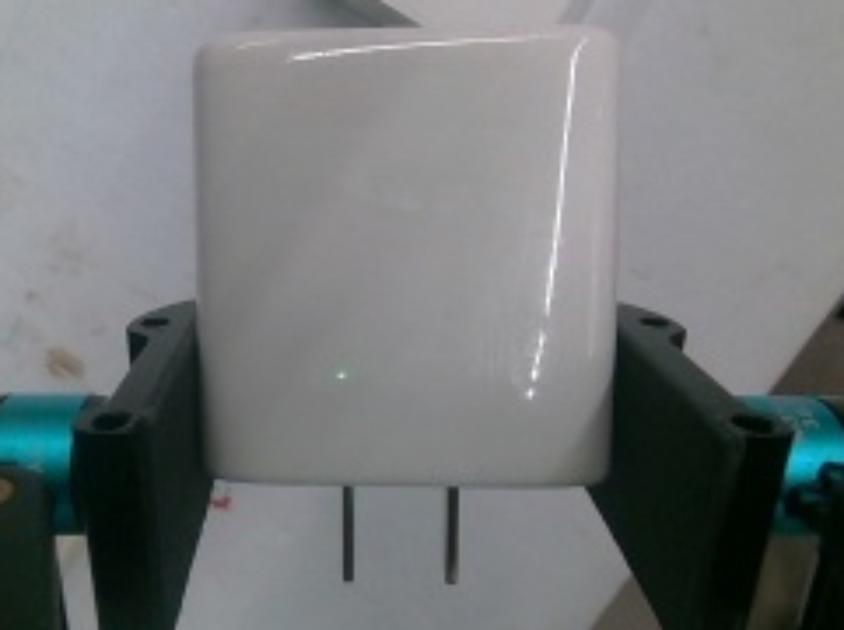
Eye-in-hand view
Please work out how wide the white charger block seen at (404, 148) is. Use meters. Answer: 0.050 m
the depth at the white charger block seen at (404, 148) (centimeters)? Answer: 9.0 cm
